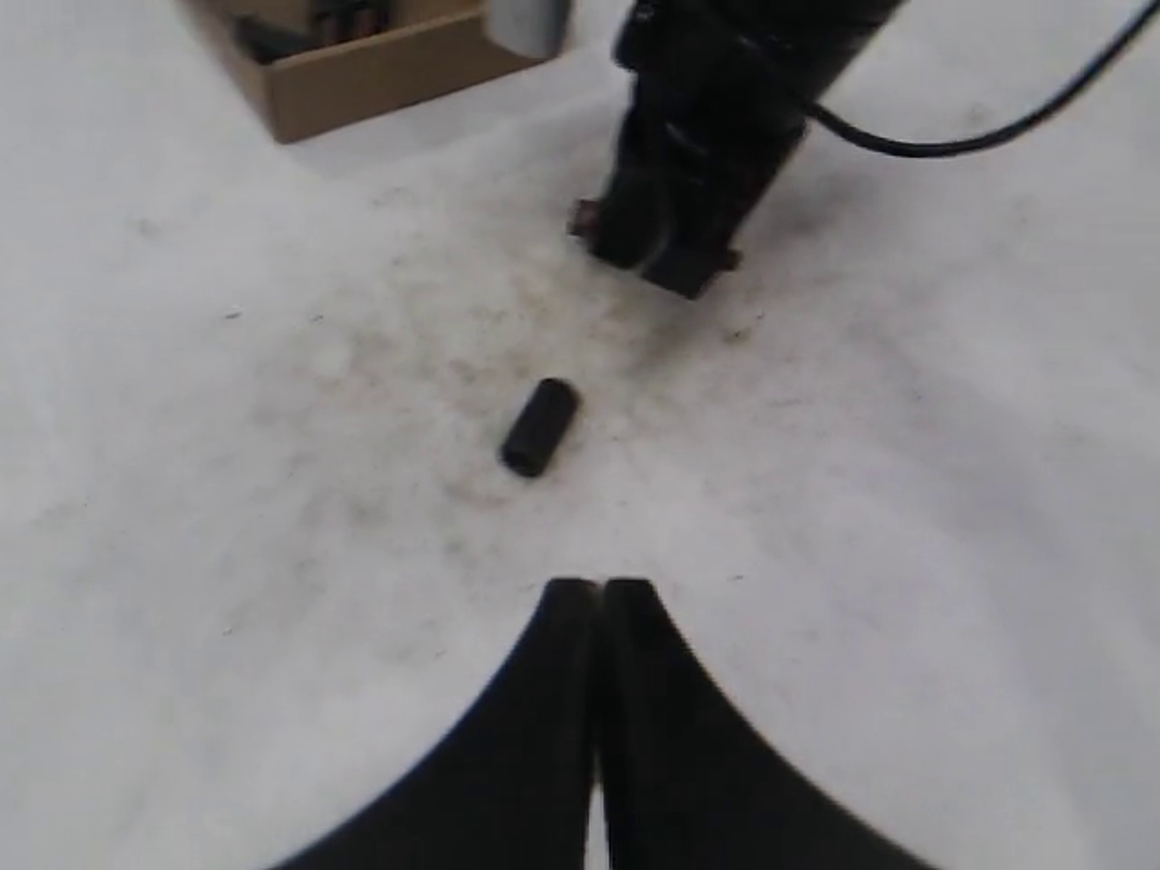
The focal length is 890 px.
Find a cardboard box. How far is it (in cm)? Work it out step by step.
Position in the image: (437, 53)
Opposite edges: (231, 71), (513, 71)
Size in the image = 513 - 231 = 282 px
True size: about 12.7 cm
Distance = focal length * true size / size in the image = 890 * 12.7 / 282 = 40.1 cm
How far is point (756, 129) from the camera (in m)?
0.274
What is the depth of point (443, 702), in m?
0.274
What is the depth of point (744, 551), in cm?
32.0
